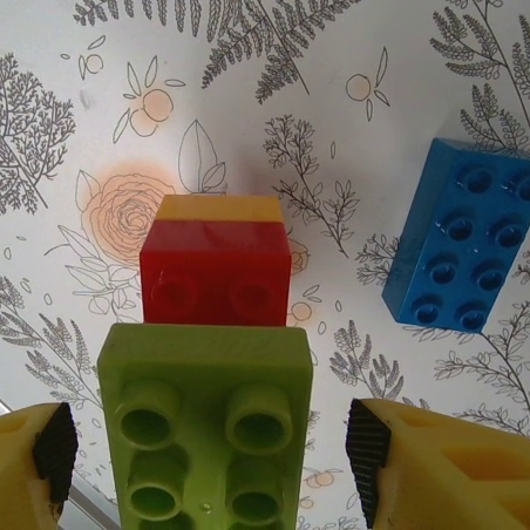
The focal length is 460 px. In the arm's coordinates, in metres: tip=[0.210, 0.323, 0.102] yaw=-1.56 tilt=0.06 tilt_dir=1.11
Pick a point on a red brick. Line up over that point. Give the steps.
Red brick: at (215, 274)
Where the gripper would land: (212, 422)
Gap right in the picture ≈ 0.000 m
Gap up in the picture ≈ 0.027 m
Picture right, in the arm's axes = (cos(yaw), sin(yaw)) = (cos(-1.56), sin(-1.56)) = (0.011, -1.000)
Picture up, in the arm's axes = (-sin(yaw), cos(yaw)) = (1.000, 0.011)
Move = gap right × picture right + gap up × picture up = 0.000 × (0.011, -1.000) + 0.027 × (1.000, 0.011) = (0.027, 0.000) m
New position = tip + move = (0.210, 0.323) + (0.027, 0.000) = (0.237, 0.323) m
Length of the move = √(0.027² + 0.000²) = 0.027 m
Lined up already (within 0.02 m)? 0.027 ≥ 0.02, so no
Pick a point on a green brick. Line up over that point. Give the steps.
Green brick: at (205, 419)
Where the gripper would land: (212, 422)
Gap right in the picture ≈ -0.001 m
Gap up in the picture ≈ 0.014 m
Picture right, in the arm's axes = (cos(yaw), sin(yaw)) = (cos(-1.56), sin(-1.56)) = (0.011, -1.000)
Picture up, in the arm's axes = (-sin(yaw), cos(yaw)) = (1.000, 0.011)
Move = gap right × picture right + gap up × picture up = -0.001 × (0.011, -1.000) + 0.014 × (1.000, 0.011) = (0.014, 0.001) m
New position = tip + move = (0.210, 0.323) + (0.014, 0.001) = (0.224, 0.324) m
Length of the move = √(0.014² + 0.001²) = 0.014 m
Lined up already (within 0.02 m)? 0.014 < 0.02, so yes
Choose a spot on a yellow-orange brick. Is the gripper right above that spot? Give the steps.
Yellow-orange brick: at (218, 208)
Where the gripper would land: (212, 422)
Gap right in the picture ≈ 0.000 m
Gap up in the picture ≈ 0.032 m
Picture right, in the arm's axes = (cos(yaw), sin(yaw)) = (cos(-1.56), sin(-1.56)) = (0.011, -1.000)
Picture up, in the arm's axes = (-sin(yaw), cos(yaw)) = (1.000, 0.011)
Move = gap right × picture right + gap up × picture up = 0.000 × (0.011, -1.000) + 0.032 × (1.000, 0.011) = (0.032, 0.000) m
New position = tip + move = (0.210, 0.323) + (0.032, 0.000) = (0.242, 0.323) m
Length of the move = √(0.032² + 0.000²) = 0.032 m
Lined up (within 0.02 m)? 0.032 ≥ 0.02, so no
